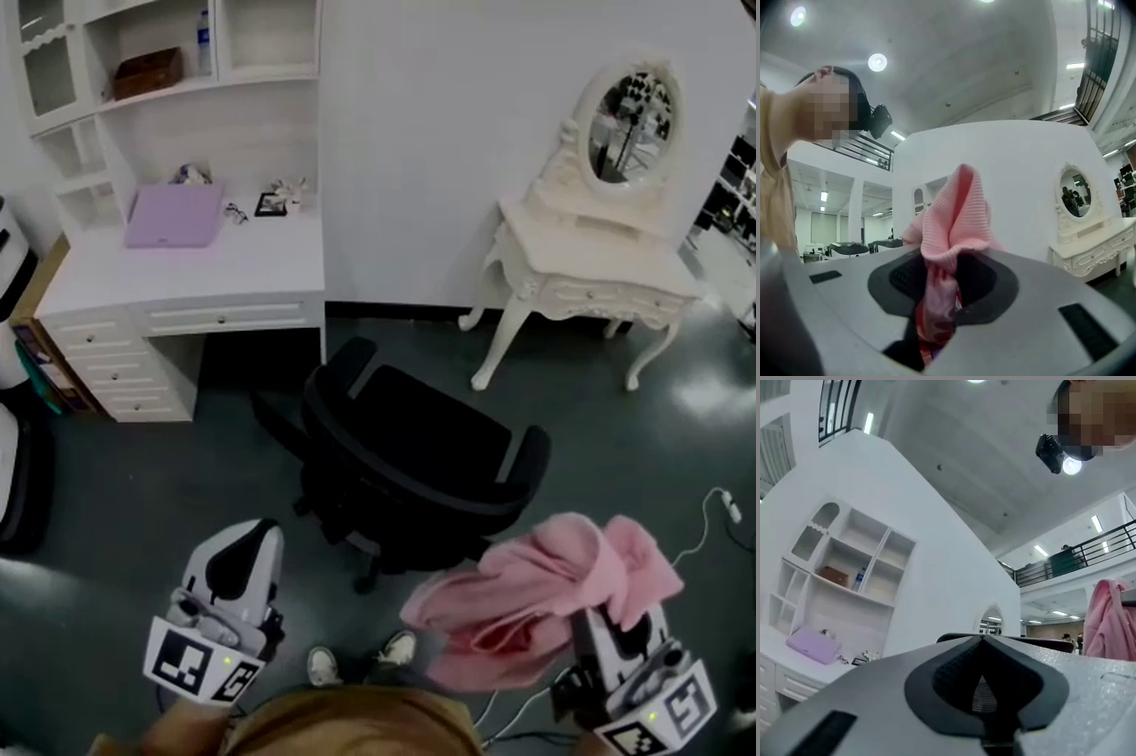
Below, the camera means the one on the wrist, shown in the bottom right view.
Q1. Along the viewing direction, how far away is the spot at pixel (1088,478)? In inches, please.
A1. ~91.5 in

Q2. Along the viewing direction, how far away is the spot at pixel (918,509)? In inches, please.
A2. ~73.1 in

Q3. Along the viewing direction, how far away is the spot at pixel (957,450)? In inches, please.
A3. ~144.6 in

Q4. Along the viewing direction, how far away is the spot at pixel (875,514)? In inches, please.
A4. ~60.5 in

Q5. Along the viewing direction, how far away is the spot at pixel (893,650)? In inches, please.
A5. ~46.4 in

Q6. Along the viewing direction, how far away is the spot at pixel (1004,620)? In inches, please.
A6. ~75.5 in

